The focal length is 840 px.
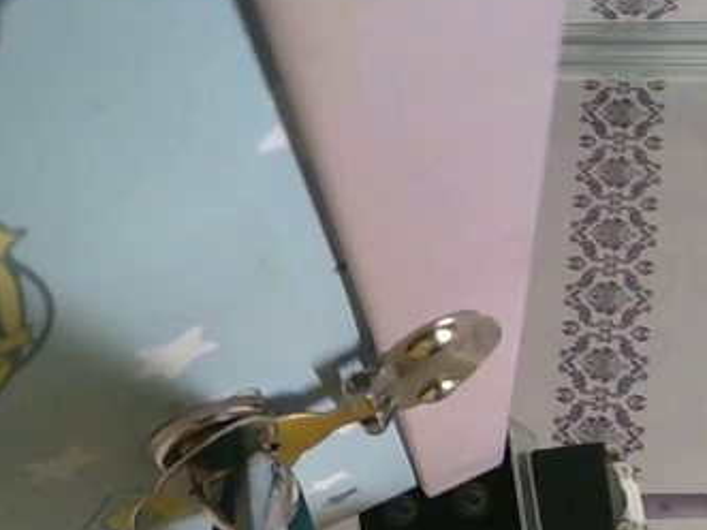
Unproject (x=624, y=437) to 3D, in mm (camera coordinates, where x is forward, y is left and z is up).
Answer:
(699, -219, -141)

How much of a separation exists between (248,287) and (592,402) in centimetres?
69.3

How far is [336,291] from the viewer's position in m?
0.068

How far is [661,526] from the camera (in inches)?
26.25

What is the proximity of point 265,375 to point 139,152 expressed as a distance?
0.109 feet

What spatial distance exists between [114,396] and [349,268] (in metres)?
0.022

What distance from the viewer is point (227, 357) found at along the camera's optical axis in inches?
2.73

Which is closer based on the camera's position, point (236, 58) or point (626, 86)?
point (236, 58)

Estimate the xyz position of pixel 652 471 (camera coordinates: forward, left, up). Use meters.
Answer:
(0.686, -0.237, -0.165)

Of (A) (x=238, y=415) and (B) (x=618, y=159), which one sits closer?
(A) (x=238, y=415)

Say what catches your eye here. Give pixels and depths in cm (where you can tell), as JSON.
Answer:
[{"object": "silver shackle", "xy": [263, 526], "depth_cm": 7.2}, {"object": "small ring", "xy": [206, 439]}]

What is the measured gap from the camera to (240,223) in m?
0.055

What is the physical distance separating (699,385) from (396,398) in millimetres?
683

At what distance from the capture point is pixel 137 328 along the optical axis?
0.060 meters

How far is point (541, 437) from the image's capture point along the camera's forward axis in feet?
2.326

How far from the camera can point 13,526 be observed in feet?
0.272

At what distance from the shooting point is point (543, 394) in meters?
0.723

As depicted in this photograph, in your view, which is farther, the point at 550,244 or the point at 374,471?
the point at 550,244
